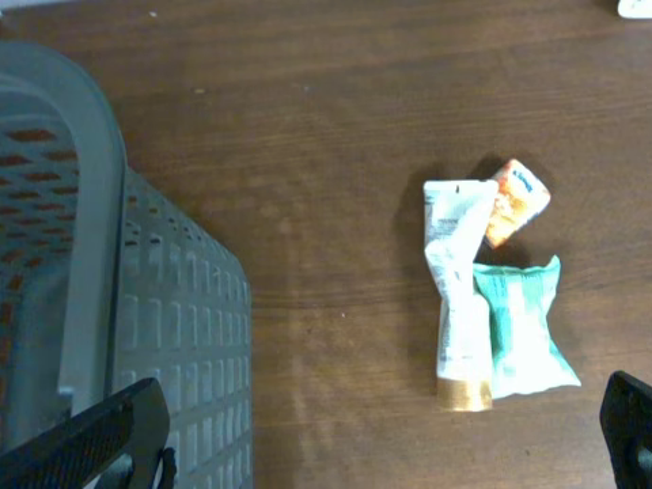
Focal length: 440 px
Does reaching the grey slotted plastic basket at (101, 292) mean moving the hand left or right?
left
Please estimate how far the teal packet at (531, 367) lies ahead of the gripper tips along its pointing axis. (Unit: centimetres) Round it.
22 cm
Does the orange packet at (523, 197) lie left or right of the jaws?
right
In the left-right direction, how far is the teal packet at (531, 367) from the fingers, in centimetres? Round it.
12 cm right
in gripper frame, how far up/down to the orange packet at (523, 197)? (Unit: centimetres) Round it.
7 cm down
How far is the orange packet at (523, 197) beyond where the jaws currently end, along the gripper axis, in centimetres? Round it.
33 cm
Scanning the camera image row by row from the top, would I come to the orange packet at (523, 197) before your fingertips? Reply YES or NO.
YES
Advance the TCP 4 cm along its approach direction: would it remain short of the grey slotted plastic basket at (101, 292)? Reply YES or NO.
YES
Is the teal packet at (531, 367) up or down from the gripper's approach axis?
down
